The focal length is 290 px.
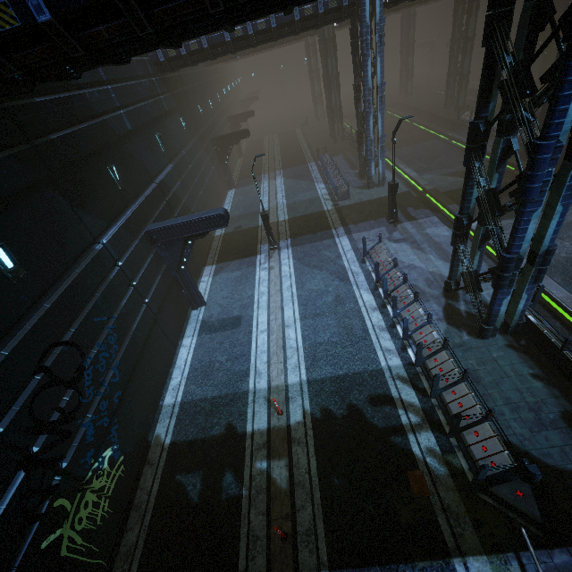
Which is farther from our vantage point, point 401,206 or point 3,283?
point 401,206

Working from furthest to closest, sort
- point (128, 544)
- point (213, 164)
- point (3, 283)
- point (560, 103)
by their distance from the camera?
1. point (213, 164)
2. point (128, 544)
3. point (3, 283)
4. point (560, 103)

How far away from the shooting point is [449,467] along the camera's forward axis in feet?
25.3

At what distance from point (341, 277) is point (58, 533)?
13.0 m

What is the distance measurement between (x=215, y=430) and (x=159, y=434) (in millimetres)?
2175

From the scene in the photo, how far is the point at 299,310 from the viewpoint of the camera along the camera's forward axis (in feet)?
44.7

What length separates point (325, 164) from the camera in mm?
27656

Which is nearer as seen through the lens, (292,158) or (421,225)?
(421,225)

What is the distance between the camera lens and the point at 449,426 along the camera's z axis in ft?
27.6

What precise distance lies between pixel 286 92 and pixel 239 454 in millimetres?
76864

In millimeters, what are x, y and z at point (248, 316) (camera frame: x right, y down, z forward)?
(-1825, 1517, 14070)

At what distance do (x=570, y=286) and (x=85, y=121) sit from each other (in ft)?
68.2

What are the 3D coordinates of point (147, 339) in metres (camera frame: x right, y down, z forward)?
(-5.52, 2.11, 11.36)

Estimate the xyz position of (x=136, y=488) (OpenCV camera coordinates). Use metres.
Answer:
(-4.76, 6.44, 9.09)

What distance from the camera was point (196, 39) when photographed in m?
16.2

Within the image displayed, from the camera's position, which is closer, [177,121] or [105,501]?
[105,501]

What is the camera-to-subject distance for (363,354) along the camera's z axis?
36.1ft

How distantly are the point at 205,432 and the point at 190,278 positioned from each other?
727cm

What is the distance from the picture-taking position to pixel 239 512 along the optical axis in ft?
26.2

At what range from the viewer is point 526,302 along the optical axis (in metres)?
9.23

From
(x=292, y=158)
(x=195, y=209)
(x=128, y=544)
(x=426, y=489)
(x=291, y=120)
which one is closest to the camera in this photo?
(x=426, y=489)

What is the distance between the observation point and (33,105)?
26.6ft

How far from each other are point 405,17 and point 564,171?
49.6m
